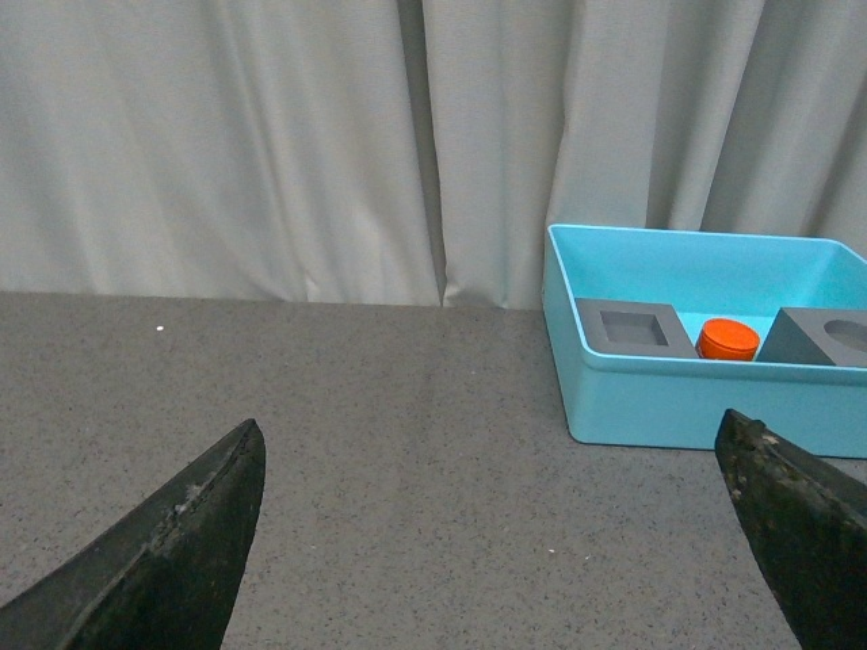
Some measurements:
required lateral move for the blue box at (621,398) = right
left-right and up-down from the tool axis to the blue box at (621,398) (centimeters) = right: 13.9, down: 19.0
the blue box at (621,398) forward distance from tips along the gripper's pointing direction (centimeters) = 26.3
